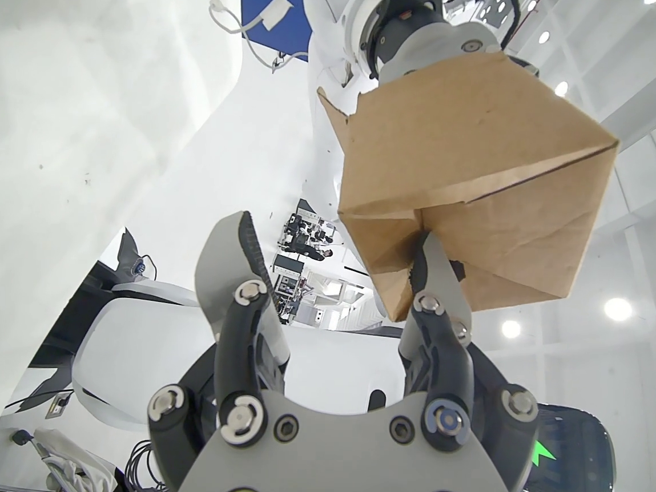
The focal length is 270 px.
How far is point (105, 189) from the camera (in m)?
0.300
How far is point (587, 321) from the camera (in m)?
4.308
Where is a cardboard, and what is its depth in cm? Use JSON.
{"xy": [465, 149], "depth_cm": 8.7}
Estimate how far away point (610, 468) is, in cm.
35.5
